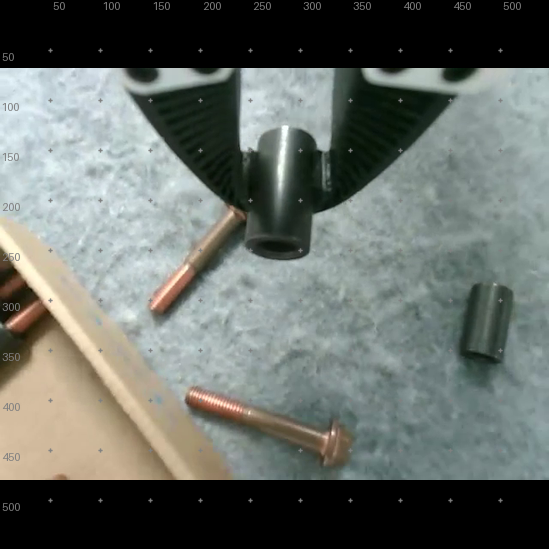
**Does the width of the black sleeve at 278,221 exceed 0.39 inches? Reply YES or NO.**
YES

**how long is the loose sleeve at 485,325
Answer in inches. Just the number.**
1.5

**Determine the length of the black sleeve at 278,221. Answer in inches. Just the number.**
1.6

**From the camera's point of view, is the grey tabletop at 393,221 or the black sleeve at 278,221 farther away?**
grey tabletop

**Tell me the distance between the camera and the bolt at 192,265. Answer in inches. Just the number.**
7.6

